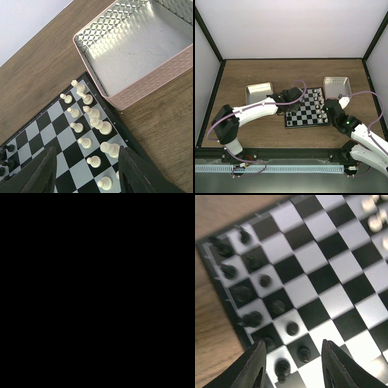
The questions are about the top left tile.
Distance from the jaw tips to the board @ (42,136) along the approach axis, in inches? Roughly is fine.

The forward offset of the board @ (42,136) from the gripper's fingertips along the tool axis is 7 in.

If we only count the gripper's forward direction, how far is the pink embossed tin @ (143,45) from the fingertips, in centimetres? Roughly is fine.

Along the gripper's pointing direction, the pink embossed tin @ (143,45) lies ahead of the fingertips by 23 cm.

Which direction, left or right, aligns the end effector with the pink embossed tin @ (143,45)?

In the photo, the pink embossed tin @ (143,45) is found to the right of the gripper.

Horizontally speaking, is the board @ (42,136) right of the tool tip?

no

